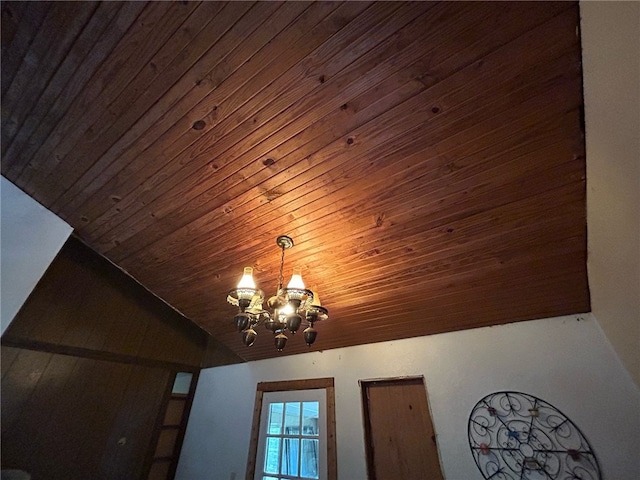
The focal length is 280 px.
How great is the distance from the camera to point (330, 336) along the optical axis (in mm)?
2982

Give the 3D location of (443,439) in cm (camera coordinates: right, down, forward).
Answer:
(100, 161, 230)

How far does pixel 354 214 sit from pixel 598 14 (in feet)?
4.25

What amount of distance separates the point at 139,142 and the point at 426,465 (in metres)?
3.22

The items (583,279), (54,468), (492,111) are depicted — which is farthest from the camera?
(54,468)

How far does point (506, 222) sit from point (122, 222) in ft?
9.69

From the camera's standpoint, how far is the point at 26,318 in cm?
286

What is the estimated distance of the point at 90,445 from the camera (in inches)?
120

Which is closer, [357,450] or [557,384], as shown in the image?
[557,384]

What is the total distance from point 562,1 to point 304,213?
1493 mm

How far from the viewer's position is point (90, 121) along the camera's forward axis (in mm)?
1734

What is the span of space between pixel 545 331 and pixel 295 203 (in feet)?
6.95

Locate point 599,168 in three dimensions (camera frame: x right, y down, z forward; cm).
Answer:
(126, -32, 128)

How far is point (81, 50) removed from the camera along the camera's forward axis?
1.40 m

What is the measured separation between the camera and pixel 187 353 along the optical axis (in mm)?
4004

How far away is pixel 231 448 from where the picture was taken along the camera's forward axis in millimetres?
3268

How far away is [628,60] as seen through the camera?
0.87 m

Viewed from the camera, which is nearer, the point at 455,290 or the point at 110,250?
the point at 455,290

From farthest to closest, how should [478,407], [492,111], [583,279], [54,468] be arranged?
[54,468] → [478,407] → [583,279] → [492,111]

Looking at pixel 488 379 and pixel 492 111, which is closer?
pixel 492 111

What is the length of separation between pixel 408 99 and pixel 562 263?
1475 mm

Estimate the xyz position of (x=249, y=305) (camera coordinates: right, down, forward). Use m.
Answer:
(-0.38, 0.36, 1.55)

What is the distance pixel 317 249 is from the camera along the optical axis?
2.16 m
